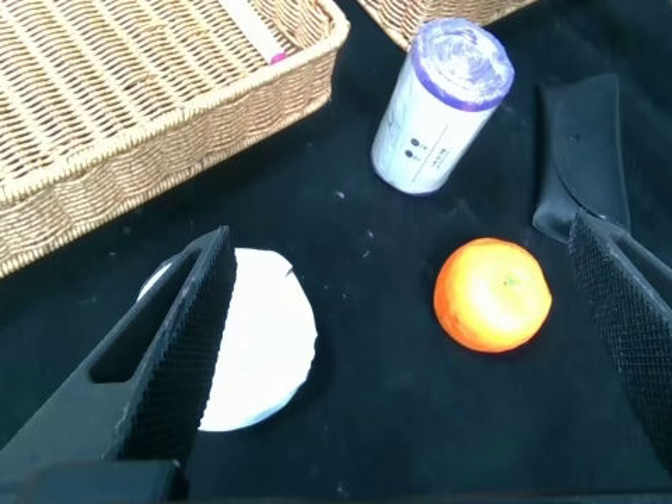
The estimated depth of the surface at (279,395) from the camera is 0.250 m.
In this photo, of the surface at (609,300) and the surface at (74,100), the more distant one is the surface at (74,100).
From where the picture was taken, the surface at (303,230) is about 0.320 m away.
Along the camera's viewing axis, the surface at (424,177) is 0.322 m out.
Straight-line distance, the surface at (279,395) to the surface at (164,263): 0.115 m.
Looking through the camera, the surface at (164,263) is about 0.295 m away.
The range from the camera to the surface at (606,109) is 0.384 m.
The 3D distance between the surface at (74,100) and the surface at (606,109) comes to 0.424 m.
